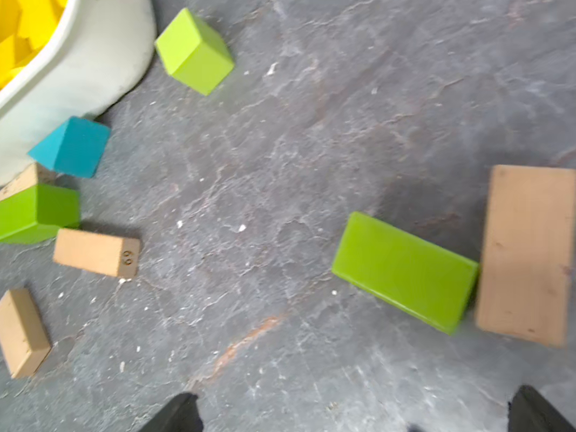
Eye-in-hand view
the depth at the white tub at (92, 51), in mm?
258 mm
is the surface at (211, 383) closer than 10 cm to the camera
no
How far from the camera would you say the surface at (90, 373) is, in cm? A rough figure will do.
29 cm
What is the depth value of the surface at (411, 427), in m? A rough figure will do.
0.16 m
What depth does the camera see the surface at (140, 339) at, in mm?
269 mm
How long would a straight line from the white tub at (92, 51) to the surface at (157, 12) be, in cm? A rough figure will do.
7 cm
